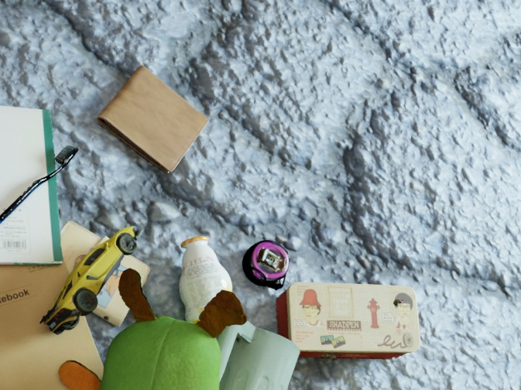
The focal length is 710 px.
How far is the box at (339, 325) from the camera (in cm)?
89.2
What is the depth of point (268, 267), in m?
0.871
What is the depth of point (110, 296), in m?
0.814
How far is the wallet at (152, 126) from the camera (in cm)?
90.5
